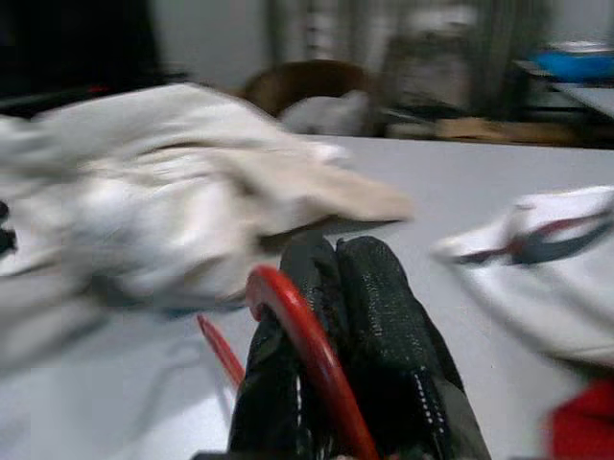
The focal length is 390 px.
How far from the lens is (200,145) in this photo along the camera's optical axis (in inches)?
15.26

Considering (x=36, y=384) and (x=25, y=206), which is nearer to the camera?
(x=36, y=384)

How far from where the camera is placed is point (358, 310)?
6.4cm

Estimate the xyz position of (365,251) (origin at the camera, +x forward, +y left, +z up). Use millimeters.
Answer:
(79, -12, -4)

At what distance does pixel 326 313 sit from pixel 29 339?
0.282m

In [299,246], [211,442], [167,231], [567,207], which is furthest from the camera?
[567,207]

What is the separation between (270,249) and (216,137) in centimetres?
12.6

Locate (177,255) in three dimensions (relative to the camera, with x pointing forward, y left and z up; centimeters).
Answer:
(23.9, 7.9, -1.6)

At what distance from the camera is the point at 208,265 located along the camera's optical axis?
26.3cm

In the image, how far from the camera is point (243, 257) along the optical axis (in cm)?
30.2

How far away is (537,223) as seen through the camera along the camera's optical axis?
1.017 feet

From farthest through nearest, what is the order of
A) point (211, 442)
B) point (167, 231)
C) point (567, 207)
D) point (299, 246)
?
point (567, 207) > point (167, 231) > point (211, 442) > point (299, 246)

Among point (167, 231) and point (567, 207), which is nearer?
point (167, 231)

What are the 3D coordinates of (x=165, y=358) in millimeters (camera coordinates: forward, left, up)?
(245, 88, -81)

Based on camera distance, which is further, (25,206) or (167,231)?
(25,206)

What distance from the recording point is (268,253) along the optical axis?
356 millimetres

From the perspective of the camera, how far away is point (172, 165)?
310 millimetres

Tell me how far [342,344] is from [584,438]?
0.191 m

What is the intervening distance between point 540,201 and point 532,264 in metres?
0.116

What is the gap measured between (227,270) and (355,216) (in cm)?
14.9

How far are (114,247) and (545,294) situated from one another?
0.259 meters

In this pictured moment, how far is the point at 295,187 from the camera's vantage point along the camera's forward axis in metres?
0.349

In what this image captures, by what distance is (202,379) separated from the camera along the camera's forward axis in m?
0.229
